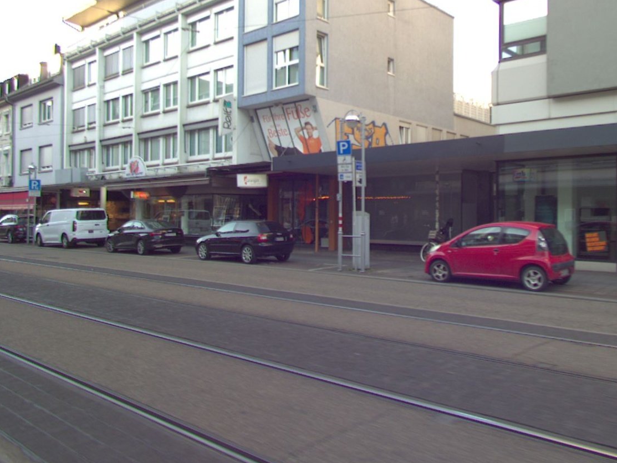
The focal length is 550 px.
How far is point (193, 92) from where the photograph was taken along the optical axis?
28965 millimetres

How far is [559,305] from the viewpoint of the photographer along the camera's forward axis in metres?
9.66

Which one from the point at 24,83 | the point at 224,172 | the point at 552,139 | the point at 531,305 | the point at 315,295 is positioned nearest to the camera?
the point at 531,305

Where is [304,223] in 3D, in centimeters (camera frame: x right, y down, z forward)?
(-19, -39, 2770)

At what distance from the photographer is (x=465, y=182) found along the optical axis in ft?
67.5

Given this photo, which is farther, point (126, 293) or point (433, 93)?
point (433, 93)

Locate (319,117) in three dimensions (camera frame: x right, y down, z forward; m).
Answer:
(0.45, -4.64, 22.92)

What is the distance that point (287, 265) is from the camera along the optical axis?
59.9 feet

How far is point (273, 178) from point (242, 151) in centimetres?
189

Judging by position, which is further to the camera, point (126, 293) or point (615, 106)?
point (615, 106)

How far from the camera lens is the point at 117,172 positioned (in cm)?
3230

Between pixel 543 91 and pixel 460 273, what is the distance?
6.51 meters

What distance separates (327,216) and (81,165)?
2163cm

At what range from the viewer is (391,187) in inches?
886

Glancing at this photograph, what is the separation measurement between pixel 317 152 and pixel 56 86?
23.3 metres

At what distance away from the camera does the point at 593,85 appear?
47.5 ft

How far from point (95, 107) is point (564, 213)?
92.0ft

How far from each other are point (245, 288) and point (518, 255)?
5.90 meters

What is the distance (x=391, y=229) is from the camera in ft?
73.8

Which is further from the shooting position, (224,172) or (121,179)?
(121,179)

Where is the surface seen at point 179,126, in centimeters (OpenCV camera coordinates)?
(-657, -523, 2835)

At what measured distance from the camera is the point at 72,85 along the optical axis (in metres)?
37.9

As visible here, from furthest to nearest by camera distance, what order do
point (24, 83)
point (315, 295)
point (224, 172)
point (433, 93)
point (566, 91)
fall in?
1. point (24, 83)
2. point (433, 93)
3. point (224, 172)
4. point (566, 91)
5. point (315, 295)
